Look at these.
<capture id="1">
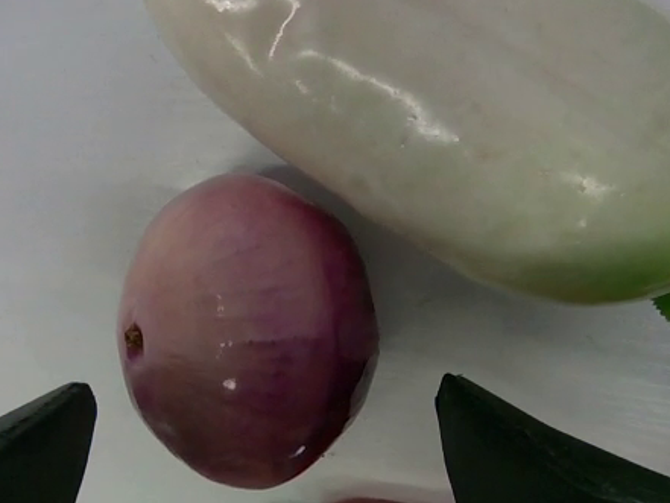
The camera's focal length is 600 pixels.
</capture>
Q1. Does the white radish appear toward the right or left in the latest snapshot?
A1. right

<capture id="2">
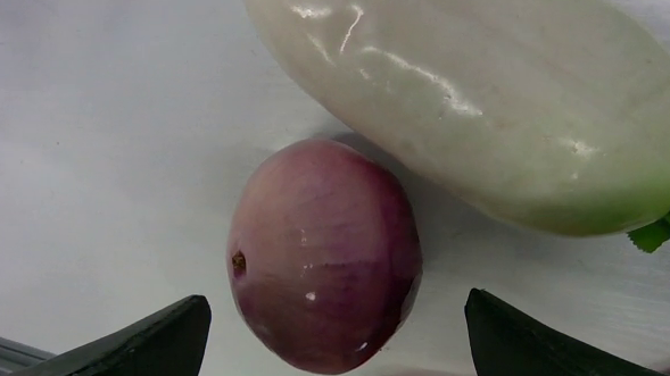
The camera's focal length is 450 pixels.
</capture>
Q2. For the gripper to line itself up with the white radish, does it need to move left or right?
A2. right

